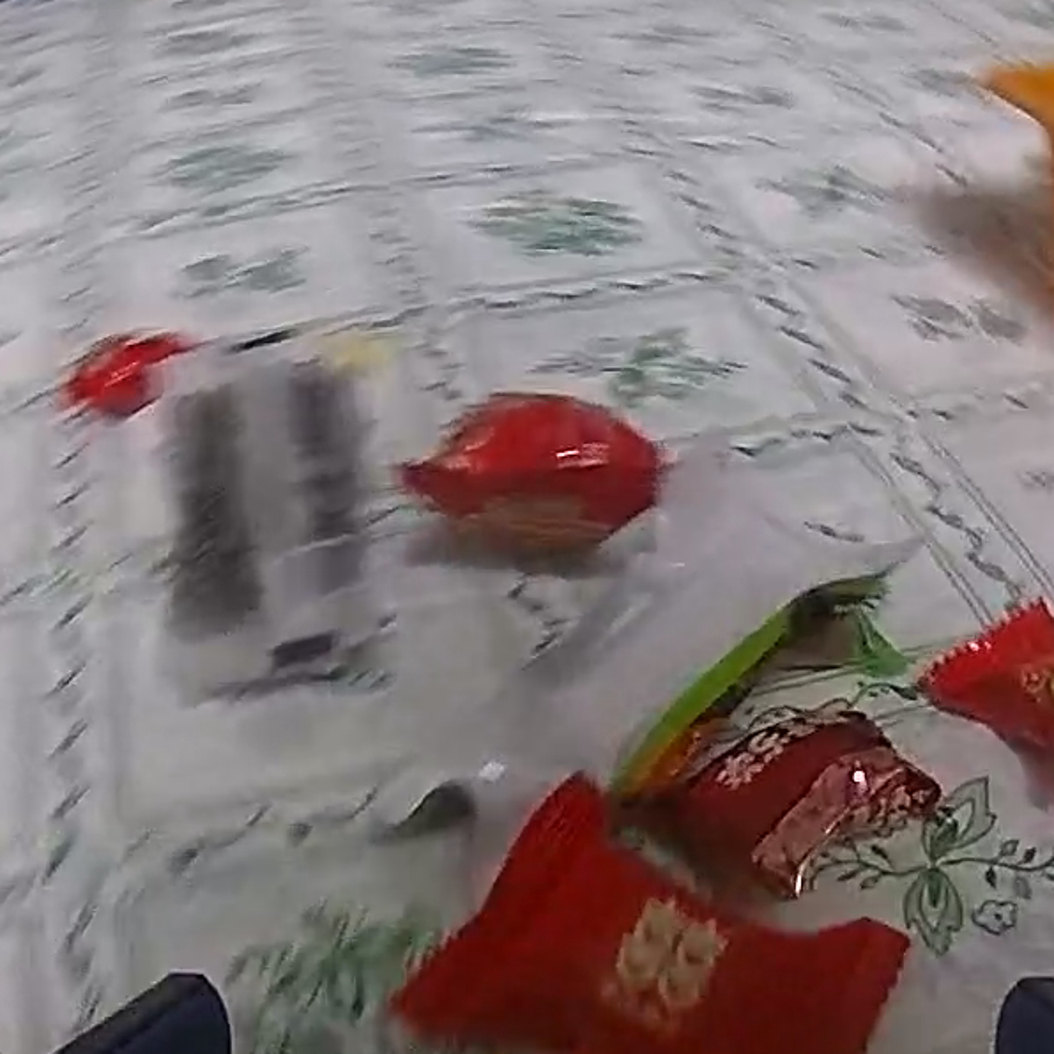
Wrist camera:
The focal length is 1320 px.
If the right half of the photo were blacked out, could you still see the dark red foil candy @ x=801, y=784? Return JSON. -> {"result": "no"}
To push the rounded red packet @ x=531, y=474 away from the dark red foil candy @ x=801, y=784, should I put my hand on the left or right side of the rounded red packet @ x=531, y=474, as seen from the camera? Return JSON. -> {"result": "right"}
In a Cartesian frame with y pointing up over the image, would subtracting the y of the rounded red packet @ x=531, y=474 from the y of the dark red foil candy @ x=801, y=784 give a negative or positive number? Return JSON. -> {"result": "negative"}
